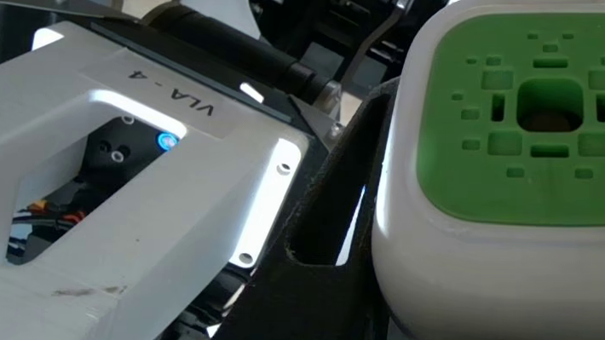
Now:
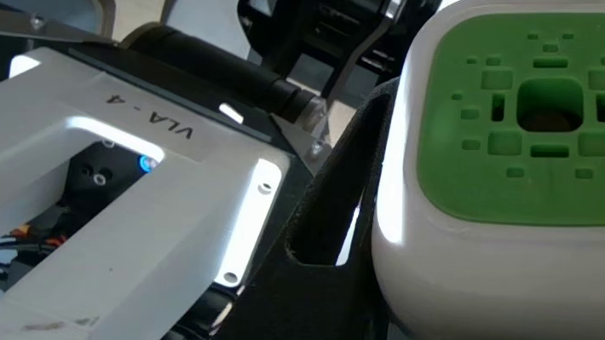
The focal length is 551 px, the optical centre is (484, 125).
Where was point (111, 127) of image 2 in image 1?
[133, 102]
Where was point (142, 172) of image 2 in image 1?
[161, 150]
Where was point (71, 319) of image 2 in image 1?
[100, 286]
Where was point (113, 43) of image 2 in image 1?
[134, 20]
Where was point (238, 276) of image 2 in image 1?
[253, 257]
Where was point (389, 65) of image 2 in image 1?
[398, 56]
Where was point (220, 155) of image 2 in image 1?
[240, 133]
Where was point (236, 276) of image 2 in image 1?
[251, 257]
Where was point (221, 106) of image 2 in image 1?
[241, 85]
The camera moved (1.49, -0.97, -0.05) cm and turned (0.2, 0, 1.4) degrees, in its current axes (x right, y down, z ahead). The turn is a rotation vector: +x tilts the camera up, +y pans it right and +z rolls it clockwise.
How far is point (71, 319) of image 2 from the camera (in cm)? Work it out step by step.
Same point in image 1: (100, 286)
Lens distortion: too large to triangulate
Depth ≈ 24.2 cm
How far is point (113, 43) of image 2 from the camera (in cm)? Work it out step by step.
Same point in image 1: (134, 20)
Lens distortion: small
Without the rotation = (134, 20) rotated by (-0.2, 0, -1.4) degrees = (132, 31)
Parallax in x = 132 - 113 = 19 px
Pixels from centre = 132 - 484 = -352 px
Depth = (focal length × move right - pixels from centre × move ahead) / parallax = (551 × 1.49 - (-352) × (-0.05)) / 19 = (820.99 - 17.6) / 19 = 803.39 / 19 = 42.3 cm
